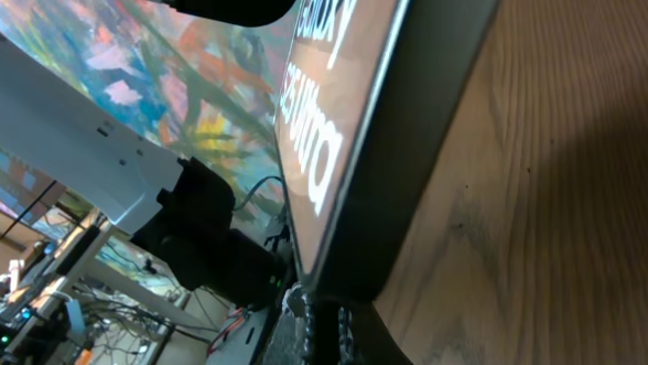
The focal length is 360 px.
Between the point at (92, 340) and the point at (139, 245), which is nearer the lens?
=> point at (139, 245)
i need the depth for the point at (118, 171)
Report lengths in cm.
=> 26.2
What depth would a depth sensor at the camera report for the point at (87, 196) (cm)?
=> 26.2
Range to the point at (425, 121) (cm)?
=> 3.5
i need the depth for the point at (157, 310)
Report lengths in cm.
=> 151.9
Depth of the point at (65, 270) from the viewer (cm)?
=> 121.1
